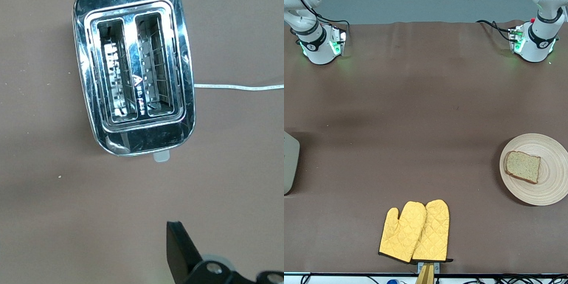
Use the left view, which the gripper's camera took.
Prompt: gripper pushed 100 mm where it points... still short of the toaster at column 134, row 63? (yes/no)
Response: Yes

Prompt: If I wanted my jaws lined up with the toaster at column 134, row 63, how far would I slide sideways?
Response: 5.8 cm to the right, approximately.

